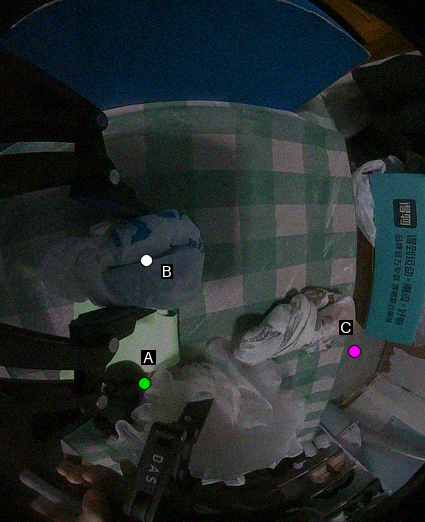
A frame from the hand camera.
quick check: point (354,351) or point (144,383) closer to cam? point (144,383)
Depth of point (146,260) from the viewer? 0.093m
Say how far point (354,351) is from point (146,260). 1.261m
